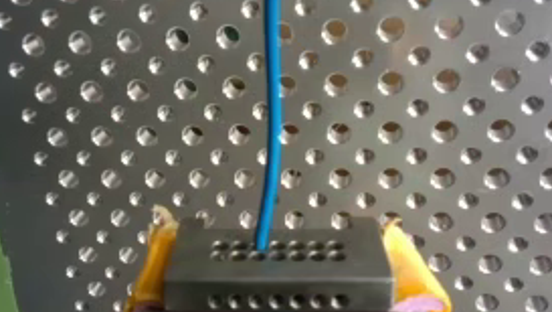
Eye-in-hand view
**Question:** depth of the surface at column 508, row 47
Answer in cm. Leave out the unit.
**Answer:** 21.7

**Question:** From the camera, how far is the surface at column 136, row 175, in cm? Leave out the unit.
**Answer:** 26.2

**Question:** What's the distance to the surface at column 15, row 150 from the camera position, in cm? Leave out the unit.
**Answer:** 26.6

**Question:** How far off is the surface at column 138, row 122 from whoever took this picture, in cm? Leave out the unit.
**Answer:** 25.1

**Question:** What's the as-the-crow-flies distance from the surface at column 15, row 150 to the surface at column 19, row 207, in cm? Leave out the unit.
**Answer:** 2.9

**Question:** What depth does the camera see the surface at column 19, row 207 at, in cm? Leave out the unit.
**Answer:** 28.0

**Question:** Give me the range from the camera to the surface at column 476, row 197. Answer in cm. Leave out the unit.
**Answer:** 24.6

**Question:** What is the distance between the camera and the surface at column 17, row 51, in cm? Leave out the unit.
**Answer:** 24.6

